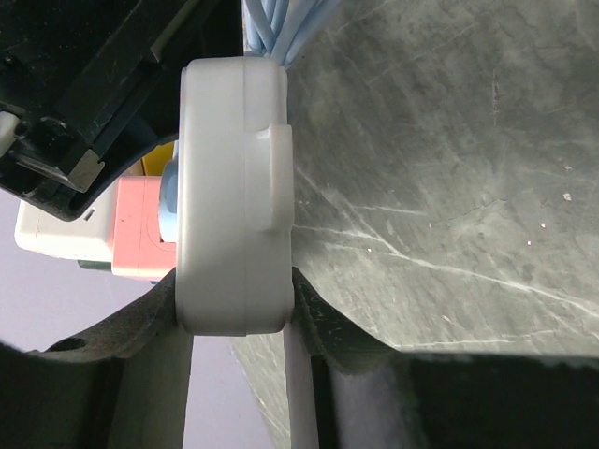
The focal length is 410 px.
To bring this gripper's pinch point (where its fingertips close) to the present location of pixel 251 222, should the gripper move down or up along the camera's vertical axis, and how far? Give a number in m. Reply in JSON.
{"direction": "up", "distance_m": 0.019}

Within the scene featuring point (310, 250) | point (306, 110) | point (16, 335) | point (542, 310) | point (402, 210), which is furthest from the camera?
point (16, 335)

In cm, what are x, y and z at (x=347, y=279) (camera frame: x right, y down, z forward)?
(3.5, 4.1, 30.4)

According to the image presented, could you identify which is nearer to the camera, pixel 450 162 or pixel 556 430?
pixel 556 430

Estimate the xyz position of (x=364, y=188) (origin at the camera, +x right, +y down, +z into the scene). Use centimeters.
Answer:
(3.9, -2.2, 25.3)

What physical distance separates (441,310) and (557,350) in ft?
0.198

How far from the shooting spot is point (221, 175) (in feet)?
0.338

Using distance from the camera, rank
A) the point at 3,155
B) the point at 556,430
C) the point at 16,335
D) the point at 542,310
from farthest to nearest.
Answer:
1. the point at 16,335
2. the point at 542,310
3. the point at 3,155
4. the point at 556,430

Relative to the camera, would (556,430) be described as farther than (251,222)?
No

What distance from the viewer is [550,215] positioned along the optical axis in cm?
16.7

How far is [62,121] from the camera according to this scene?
8.8cm

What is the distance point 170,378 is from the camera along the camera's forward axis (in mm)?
95

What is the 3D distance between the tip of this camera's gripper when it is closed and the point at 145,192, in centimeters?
11.3

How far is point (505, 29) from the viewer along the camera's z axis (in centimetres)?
15.5

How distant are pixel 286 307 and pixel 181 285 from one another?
0.028m

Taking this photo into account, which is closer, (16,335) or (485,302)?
(485,302)

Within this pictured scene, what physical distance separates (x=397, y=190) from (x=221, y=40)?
0.412ft

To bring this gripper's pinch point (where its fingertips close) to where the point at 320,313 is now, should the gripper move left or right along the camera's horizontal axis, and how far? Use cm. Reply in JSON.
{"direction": "right", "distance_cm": 2.6}

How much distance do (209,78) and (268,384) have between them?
1.792ft

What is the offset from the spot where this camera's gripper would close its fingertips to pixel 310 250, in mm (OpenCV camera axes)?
(29, 3, 189)

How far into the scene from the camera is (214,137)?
10.5 cm

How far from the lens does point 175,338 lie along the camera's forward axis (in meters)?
0.100

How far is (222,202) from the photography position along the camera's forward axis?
0.102 meters

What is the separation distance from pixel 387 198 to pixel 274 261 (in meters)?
0.149

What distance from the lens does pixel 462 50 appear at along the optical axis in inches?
6.76

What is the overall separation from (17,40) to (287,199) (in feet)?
0.245

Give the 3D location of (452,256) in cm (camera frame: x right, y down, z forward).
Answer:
(7.8, 1.7, 21.5)
